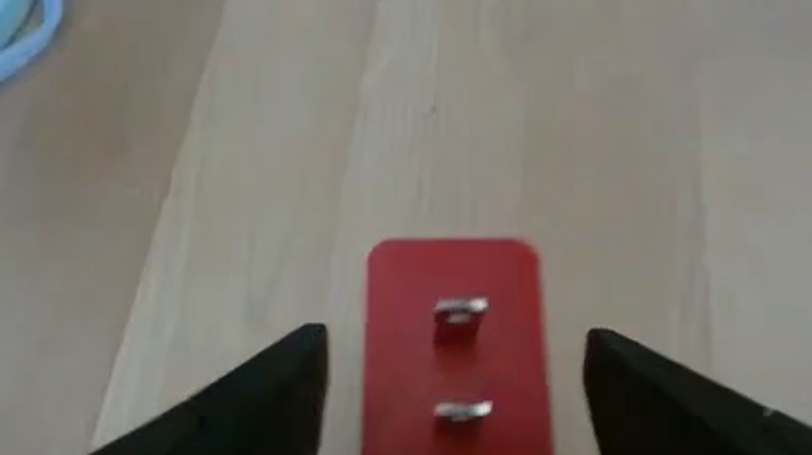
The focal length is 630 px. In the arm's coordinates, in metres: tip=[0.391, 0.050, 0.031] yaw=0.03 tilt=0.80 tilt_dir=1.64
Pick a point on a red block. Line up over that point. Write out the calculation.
Red block: at (460, 397)
Where the gripper would land: (453, 353)
Error right in the image ≈ 0.000 m
Error up in the image ≈ -0.012 m
Image right, in the arm's axes = (cos(yaw), sin(yaw)) = (cos(0.03), sin(0.03)) = (1.000, 0.030)
Image up, in the arm's axes = (-sin(yaw), cos(yaw)) = (-0.030, 1.000)
Move = error right * image right + error up * image up = 0.000 * (1.000, 0.030) + (-0.012) * (-0.030, 1.000) = (0.000, -0.012) m
Target = tip + move = (0.391, 0.050) + (0.000, -0.012) = (0.391, 0.038) m
Length of the move = sqrt(0.000^2 + (-0.012)^2) = 0.012 m
Already lined up (within 0.02 m)? 0.012 < 0.02, so yes
